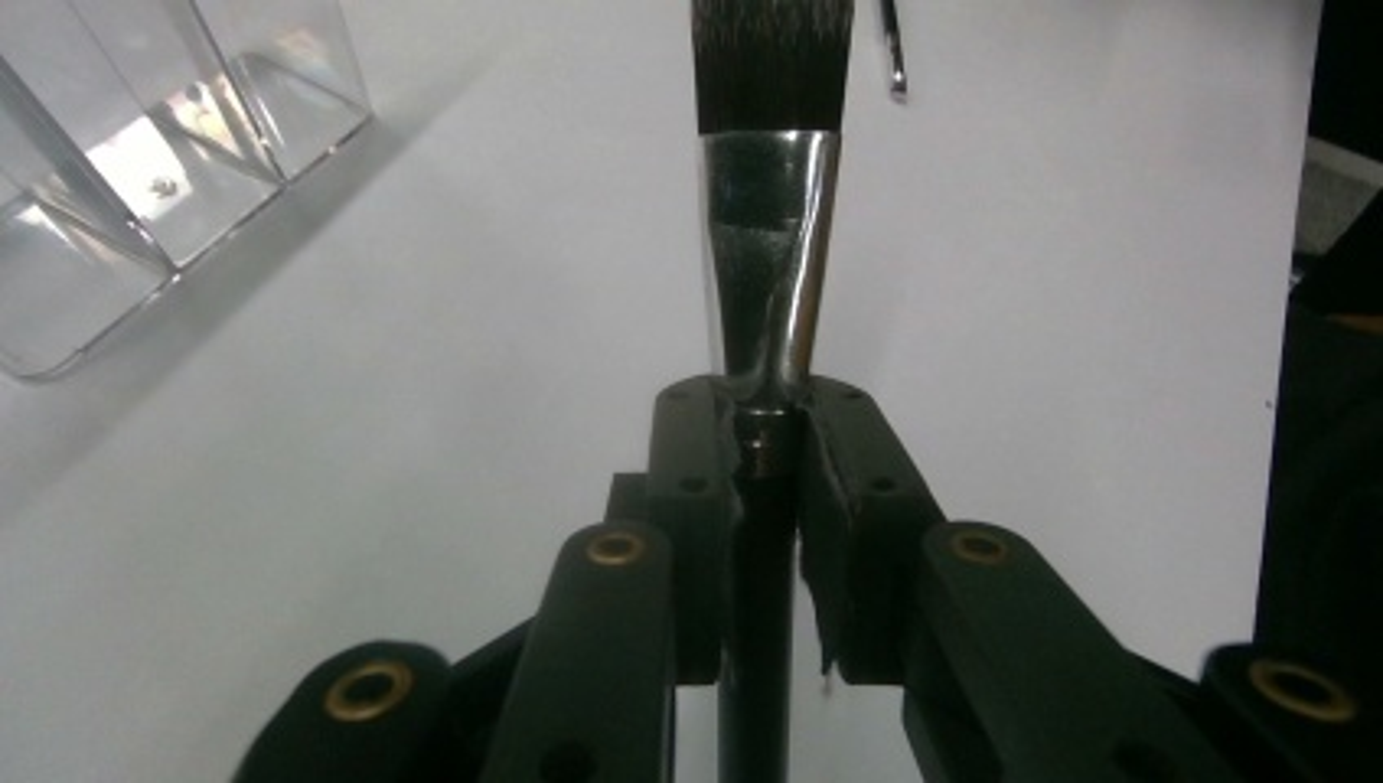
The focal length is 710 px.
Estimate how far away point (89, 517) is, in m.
0.164
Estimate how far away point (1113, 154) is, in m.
0.278
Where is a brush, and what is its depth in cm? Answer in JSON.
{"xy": [771, 44], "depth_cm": 7.7}
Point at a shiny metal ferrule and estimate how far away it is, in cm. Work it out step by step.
Location: (764, 171)
Endpoints: (771, 132), (771, 412)
Size in pixels = 412 - 132 = 280 px
Real size ≈ 3.3 cm
Distance from the camera = focal length * real size / size in pixels = 710 * 3.3 / 280 = 8.4 cm
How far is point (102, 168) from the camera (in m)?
0.163
